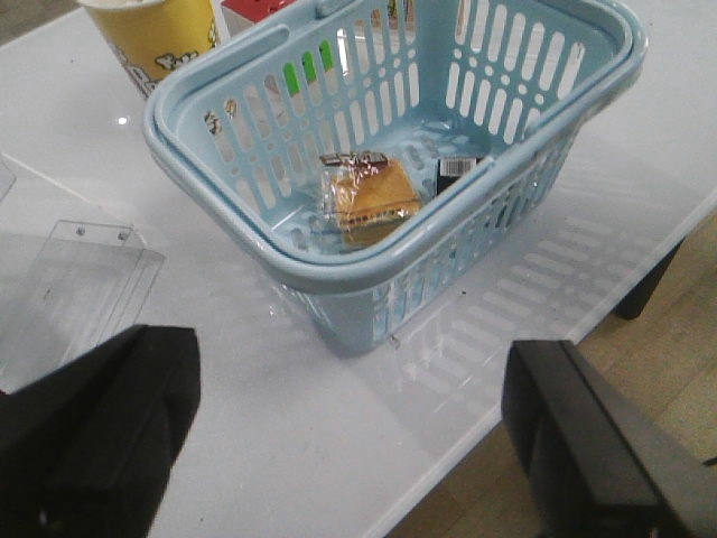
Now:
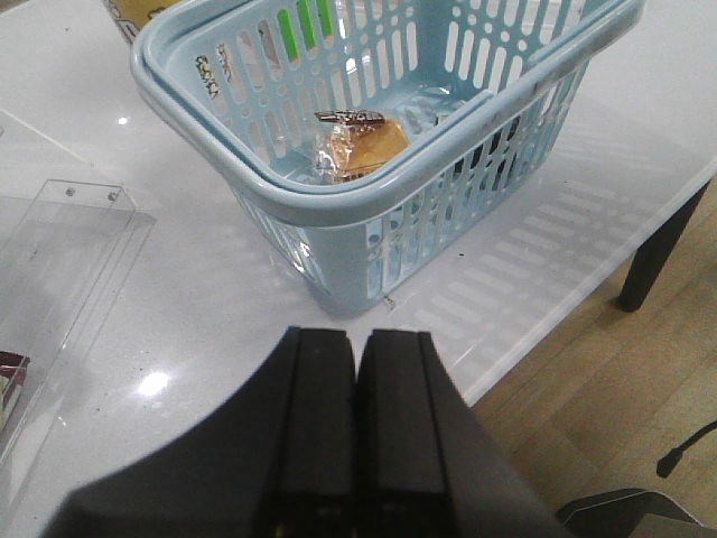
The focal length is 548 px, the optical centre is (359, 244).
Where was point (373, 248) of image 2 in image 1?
[380, 299]
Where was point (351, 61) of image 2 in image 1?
[354, 103]
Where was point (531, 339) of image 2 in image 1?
hidden
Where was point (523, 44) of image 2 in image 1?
[523, 88]
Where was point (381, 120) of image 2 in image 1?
[384, 161]
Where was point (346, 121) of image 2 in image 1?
[351, 164]
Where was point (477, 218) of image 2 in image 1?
[479, 256]
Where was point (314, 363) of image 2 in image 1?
on the gripper
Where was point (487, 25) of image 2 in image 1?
[488, 68]
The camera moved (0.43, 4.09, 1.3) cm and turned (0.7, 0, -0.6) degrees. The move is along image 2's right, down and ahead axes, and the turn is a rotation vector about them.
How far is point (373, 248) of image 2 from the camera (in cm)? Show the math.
Match in image 1: (380, 299)
Lens distortion: small
Corrected for the turn = (380, 299) rotated by (-0.7, 0, 0.6) degrees = (379, 306)
Disparity in y = 306 − 248 = 58 px
Pixels from centre = 306 − 244 = 62 px
Depth = (focal length × move down − pixels from centre × move ahead) / disparity = (548 × 4.09 − 62 × 1.3) / 58 = (2241.32 − 80.6) / 58 = 2160.72 / 58 = 37.3 cm
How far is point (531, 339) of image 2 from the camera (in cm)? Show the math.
Match in image 1: hidden, so can't triangulate
Estimated depth ≈ 42.7 cm
